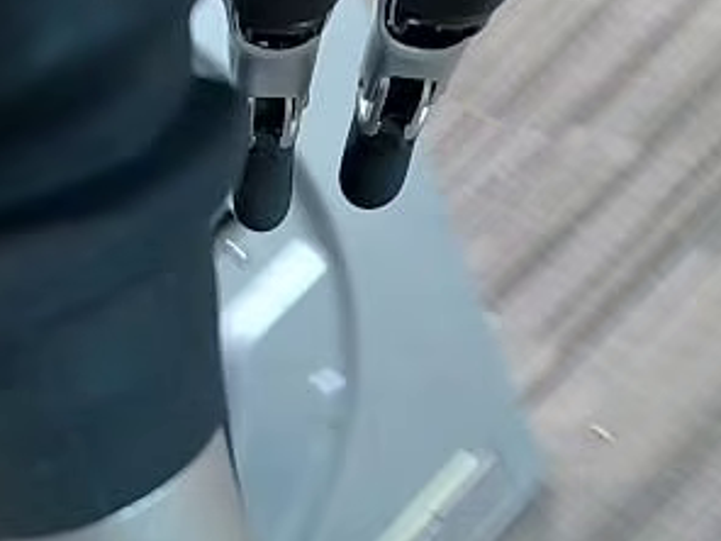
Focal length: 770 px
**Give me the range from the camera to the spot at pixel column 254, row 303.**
That's 310 millimetres.

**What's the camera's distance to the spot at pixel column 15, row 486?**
It's about 80 millimetres away.

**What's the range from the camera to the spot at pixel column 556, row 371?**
The spot at pixel column 556, row 371 sits about 645 millimetres away.

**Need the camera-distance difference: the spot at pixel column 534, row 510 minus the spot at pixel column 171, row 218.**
Around 520 millimetres deeper.

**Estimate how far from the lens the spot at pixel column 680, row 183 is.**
I'd say 715 millimetres.

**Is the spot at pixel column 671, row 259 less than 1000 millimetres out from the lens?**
yes

